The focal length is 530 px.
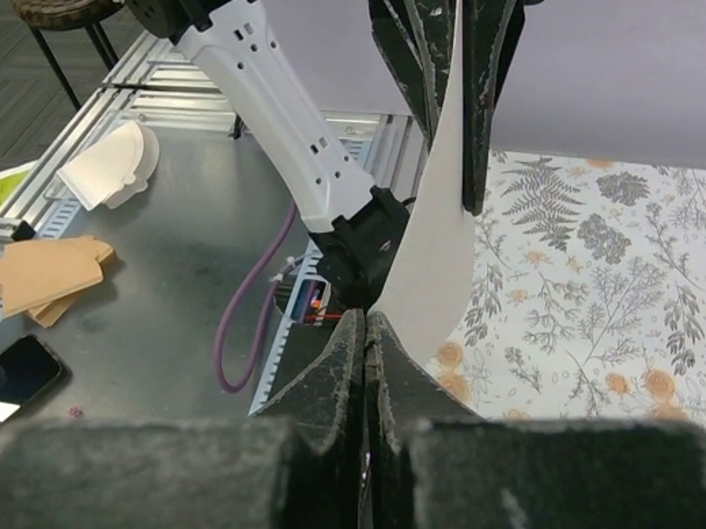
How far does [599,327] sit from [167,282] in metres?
0.489

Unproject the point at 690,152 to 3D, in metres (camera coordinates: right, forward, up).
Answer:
(0.460, 0.704, 0.152)

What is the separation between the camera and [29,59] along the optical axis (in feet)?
8.768

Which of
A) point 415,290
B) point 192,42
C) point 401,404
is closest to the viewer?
point 401,404

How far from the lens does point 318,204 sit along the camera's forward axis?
0.464 meters

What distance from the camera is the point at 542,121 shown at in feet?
2.375

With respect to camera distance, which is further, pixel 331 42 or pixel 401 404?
pixel 331 42

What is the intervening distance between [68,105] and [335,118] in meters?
2.081

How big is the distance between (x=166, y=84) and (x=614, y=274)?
0.749 m

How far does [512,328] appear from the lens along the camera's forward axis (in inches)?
21.81

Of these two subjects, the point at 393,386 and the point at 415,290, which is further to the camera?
the point at 415,290

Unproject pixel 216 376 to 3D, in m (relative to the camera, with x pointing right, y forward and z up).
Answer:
(-0.142, 0.561, -0.116)

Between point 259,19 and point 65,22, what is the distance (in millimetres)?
1310

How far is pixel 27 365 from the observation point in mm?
588

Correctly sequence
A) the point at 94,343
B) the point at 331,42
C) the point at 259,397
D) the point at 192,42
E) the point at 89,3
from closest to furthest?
the point at 192,42
the point at 259,397
the point at 94,343
the point at 331,42
the point at 89,3

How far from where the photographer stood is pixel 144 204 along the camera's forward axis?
730mm

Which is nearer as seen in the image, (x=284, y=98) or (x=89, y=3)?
(x=284, y=98)

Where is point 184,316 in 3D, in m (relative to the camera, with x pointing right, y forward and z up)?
(-0.191, 0.612, -0.059)

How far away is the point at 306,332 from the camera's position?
0.579 metres

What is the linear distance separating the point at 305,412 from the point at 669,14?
2.234 feet

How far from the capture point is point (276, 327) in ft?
1.930

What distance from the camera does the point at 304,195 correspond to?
1.522 feet

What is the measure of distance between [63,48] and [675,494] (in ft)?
9.918
